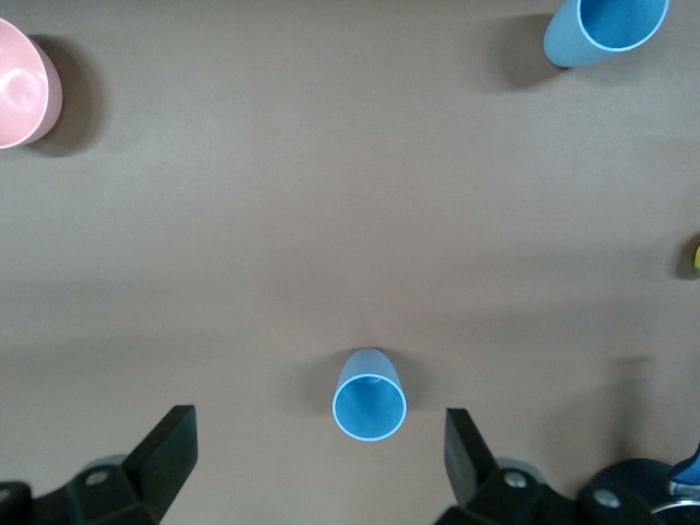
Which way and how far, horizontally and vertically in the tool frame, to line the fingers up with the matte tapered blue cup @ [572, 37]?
right by 22.0 centimetres; up by 24.5 centimetres

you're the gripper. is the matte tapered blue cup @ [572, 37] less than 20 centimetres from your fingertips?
no

